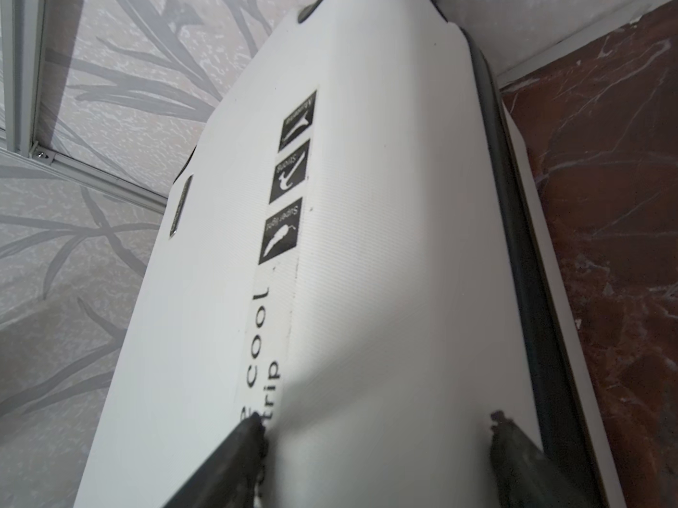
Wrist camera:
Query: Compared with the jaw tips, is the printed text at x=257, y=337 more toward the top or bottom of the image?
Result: Top.
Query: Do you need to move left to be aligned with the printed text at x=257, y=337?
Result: Yes.
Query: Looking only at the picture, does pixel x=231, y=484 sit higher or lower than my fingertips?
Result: Lower.
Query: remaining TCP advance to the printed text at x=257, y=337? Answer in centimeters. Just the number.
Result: 3.1
